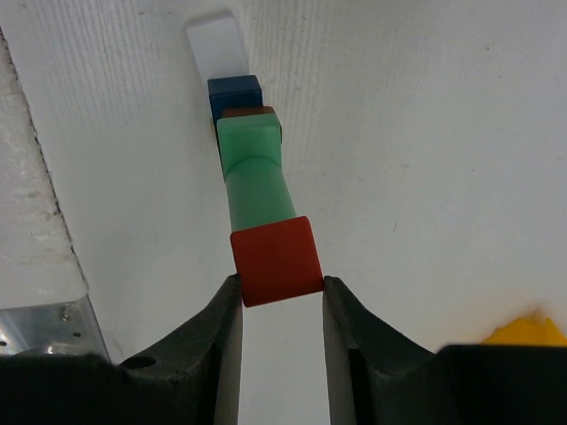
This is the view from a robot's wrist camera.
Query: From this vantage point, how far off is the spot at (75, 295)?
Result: 0.331 meters.
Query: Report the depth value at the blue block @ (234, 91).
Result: 0.229 meters.
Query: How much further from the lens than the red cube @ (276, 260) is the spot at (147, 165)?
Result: 0.143 meters.
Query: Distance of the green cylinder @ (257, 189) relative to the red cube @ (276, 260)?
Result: 0.048 meters.
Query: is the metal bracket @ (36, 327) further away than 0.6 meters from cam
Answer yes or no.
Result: No.
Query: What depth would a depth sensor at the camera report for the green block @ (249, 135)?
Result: 0.194 meters.
